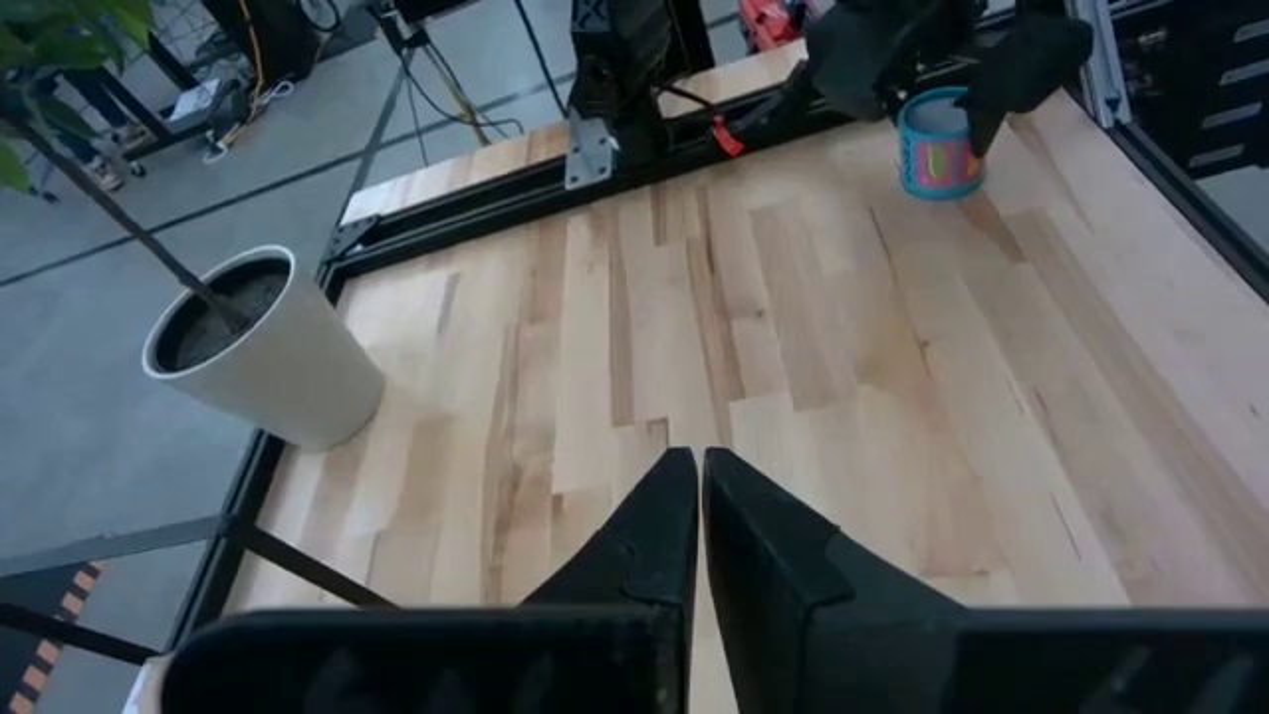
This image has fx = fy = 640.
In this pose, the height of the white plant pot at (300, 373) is 13 centimeters.
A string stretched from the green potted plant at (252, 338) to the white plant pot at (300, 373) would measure 5 centimeters.
